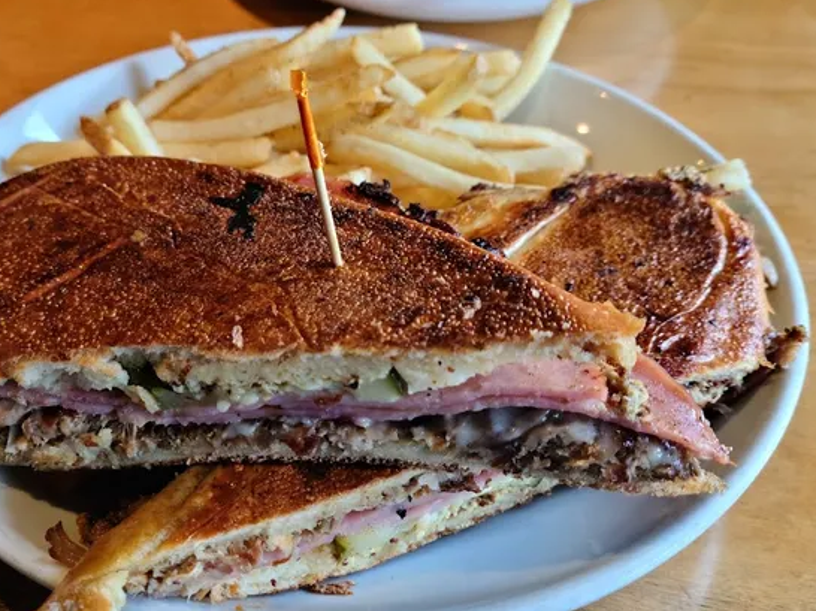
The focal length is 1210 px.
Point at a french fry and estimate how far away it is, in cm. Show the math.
Pixel: (275, 109)
Opposite edges: (159, 139), (389, 76)
Size in pixels = √((389 − 159)² + (139 − 76)²) = 238 px
Actual size ≈ 8.2 cm
Distance from the camera = focal length × actual size / size in pixels = 1210 × 8.2 / 238 = 41.7 cm
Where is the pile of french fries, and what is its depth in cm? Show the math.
Pixel: (350, 108)
Opposite edges: (5, 162), (574, 139)
Size in pixels = √((574 − 5)² + (162 − 139)²) = 569 px
Actual size ≈ 20.0 cm
Distance from the camera = focal length × actual size / size in pixels = 1210 × 20.0 / 569 = 42.5 cm
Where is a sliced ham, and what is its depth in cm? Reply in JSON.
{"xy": [458, 398], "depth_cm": 32.1}
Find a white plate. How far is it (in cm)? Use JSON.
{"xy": [455, 566], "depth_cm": 31.4}
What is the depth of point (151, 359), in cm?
31.8
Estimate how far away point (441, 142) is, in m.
0.411
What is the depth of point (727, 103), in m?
0.528
